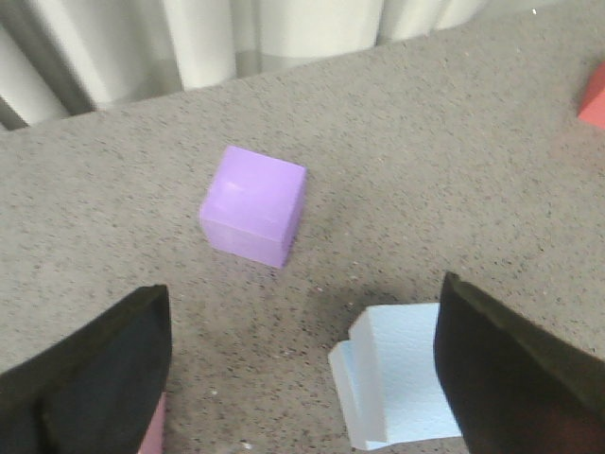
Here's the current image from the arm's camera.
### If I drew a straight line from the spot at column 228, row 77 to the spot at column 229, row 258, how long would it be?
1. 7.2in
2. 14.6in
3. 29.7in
1

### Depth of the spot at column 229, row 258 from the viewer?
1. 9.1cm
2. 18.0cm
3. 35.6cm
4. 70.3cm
3

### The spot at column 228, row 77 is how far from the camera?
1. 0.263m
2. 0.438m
2

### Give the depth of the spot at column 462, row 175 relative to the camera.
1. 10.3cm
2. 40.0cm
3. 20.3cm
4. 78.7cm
2

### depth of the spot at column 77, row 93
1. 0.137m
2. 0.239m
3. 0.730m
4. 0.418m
4

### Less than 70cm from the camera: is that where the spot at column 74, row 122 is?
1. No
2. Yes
2

